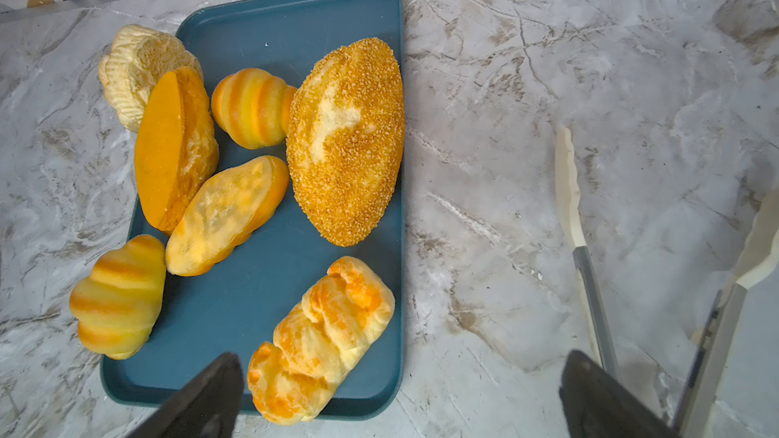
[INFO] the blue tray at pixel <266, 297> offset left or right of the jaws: Left: 11.3 cm
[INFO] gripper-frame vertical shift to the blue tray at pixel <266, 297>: Down: 12.0 cm
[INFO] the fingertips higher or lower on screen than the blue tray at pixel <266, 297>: Lower
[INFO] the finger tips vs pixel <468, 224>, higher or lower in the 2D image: Lower
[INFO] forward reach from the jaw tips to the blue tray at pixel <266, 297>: 14.7 cm
